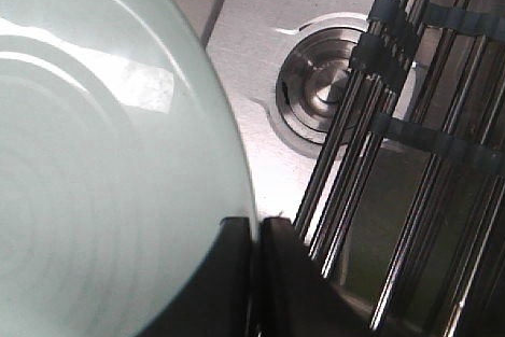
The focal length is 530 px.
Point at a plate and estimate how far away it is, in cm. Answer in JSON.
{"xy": [80, 164], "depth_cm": 13.8}
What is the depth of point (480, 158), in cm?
29.7
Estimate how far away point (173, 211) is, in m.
0.13
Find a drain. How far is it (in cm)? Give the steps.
Pixel: (312, 78)
Edge pixels: (297, 133), (326, 28)
Apparent size = √((326 − 297)² + (133 − 28)²) = 109 px
True size ≈ 10.3 cm
Distance = focal length × true size / apparent size = 530 × 10.3 / 109 = 50.1 cm
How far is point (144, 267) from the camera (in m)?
0.13
